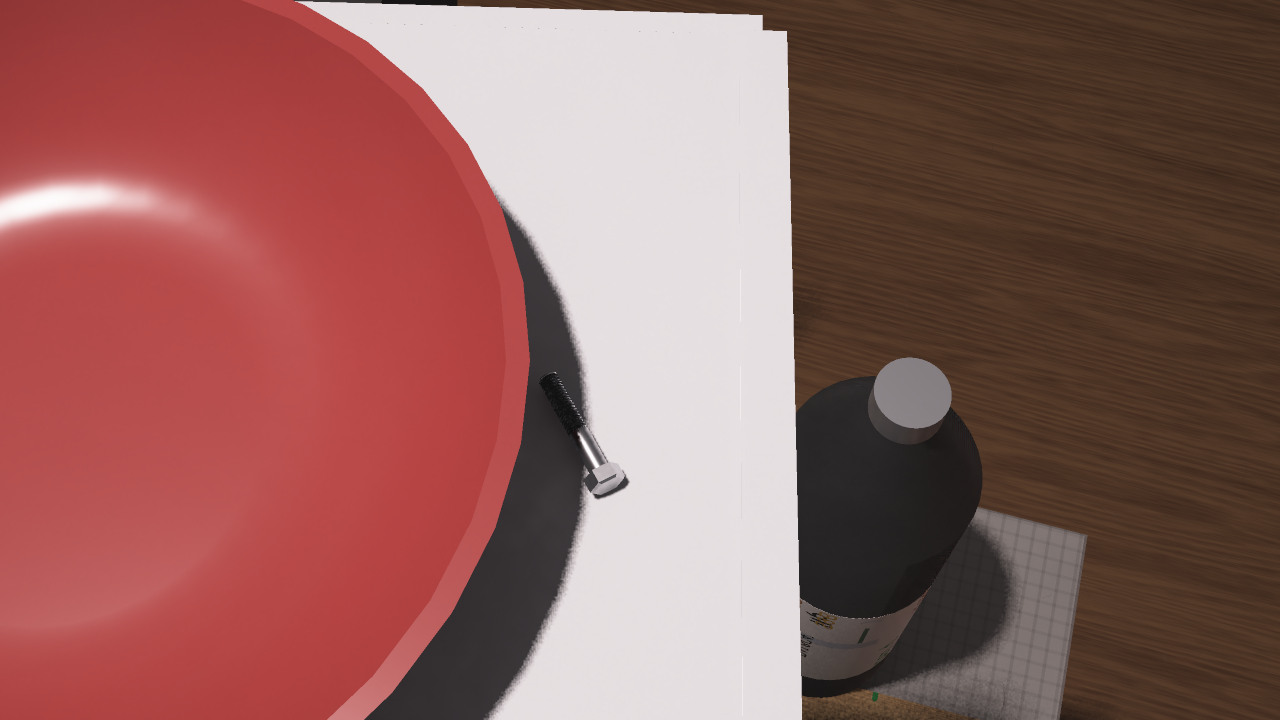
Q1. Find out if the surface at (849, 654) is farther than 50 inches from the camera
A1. No.

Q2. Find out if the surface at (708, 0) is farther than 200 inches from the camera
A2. No.

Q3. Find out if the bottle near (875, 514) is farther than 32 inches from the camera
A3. No.

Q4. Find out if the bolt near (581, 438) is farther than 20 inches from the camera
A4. No.

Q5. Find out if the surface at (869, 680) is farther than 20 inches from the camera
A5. Yes.

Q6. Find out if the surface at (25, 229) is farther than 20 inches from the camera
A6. No.

